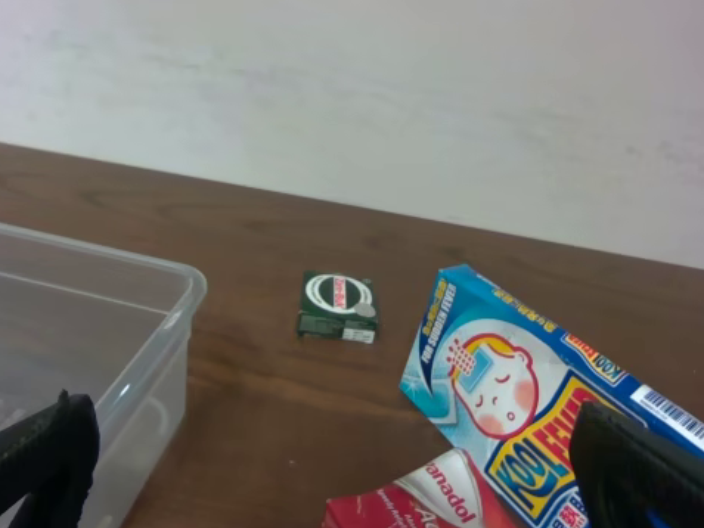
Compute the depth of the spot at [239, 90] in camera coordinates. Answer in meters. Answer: 0.553 meters
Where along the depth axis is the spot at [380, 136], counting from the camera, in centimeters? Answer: 56.5 centimeters
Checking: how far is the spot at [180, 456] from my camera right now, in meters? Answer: 0.272 meters
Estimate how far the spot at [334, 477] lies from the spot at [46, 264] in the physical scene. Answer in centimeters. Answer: 20.8 centimeters
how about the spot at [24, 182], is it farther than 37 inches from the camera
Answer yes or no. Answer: No
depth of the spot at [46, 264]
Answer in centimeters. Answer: 26.9 centimeters
